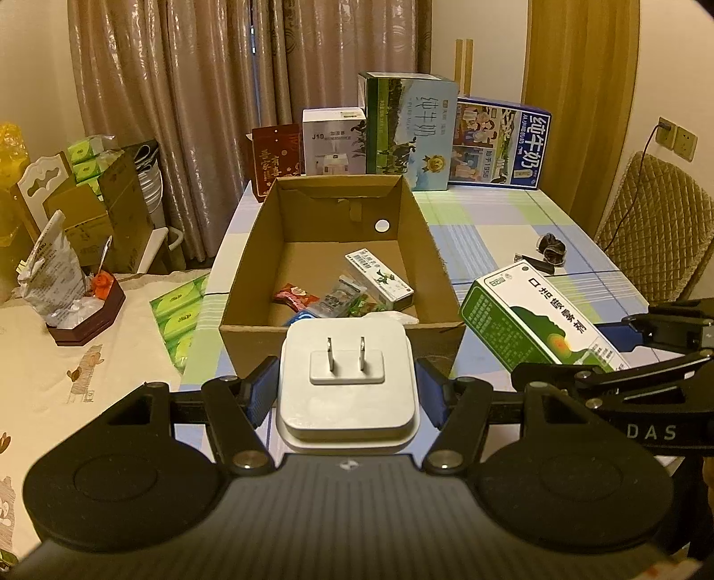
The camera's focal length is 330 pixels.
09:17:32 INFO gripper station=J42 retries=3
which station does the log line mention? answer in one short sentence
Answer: the station in the log is J42.
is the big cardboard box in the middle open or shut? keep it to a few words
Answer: it's open
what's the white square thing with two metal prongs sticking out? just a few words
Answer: a plug-in power adapter
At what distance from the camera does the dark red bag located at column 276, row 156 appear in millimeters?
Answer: 674 mm
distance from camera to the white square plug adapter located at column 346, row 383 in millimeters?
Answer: 128 mm
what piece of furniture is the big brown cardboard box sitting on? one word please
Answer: table
